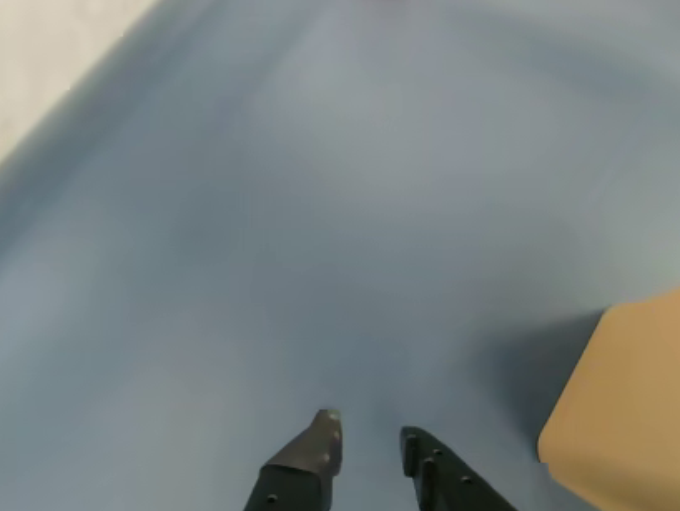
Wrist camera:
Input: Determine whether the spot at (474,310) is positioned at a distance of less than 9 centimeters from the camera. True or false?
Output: false
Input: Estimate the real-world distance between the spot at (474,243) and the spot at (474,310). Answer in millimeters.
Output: 32 millimeters
